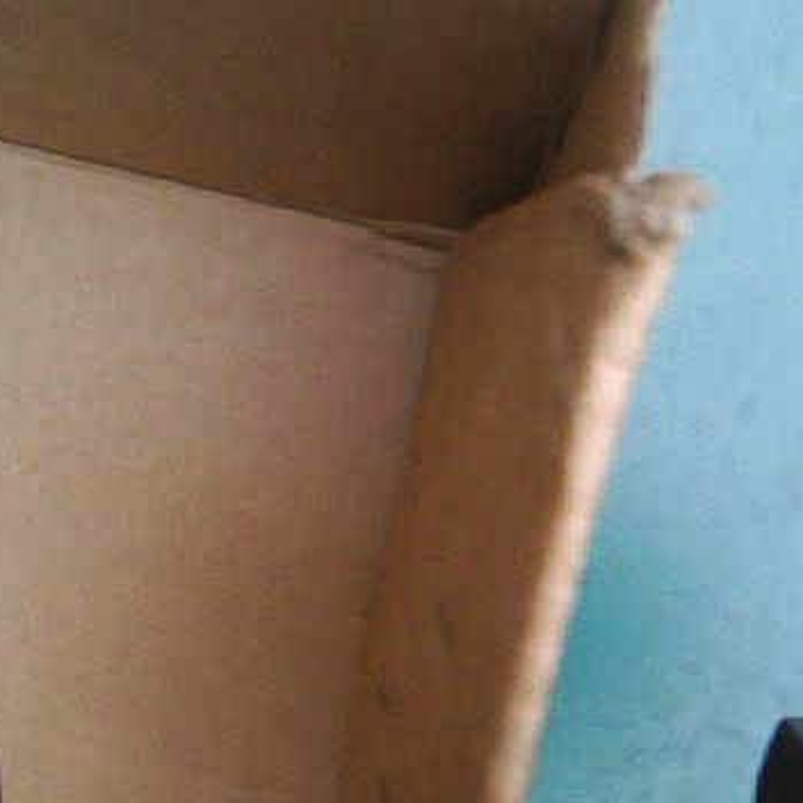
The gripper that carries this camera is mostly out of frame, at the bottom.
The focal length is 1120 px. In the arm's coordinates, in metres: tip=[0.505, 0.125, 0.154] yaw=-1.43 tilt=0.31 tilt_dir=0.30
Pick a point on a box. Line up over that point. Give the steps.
Box: pixel (135, 375)
Going straight down, the gripper lands at: (388, 691)
Error right in the picture ~ -0.042 m
Error up in the picture ~ 0.047 m
Picture right, in the arm's axes = (cos(yaw), sin(yaw)) = (cos(-1.43), sin(-1.43)) = (0.140, -0.990)
Picture up, in the arm's axes = (-sin(yaw), cos(yaw)) = (0.990, 0.140)
Move = error right * picture right + error up * picture up = -0.042 * (0.140, -0.990) + 0.047 * (0.990, 0.140) = (0.041, 0.048) m
Target = tip + move = (0.505, 0.125) + (0.041, 0.048) = (0.546, 0.173) m
Length of the move = sqrt(0.041**2 + 0.048**2) = 0.063 m
Lined up before the move (within 0.02 m)? 0.063 >= 0.02, so no
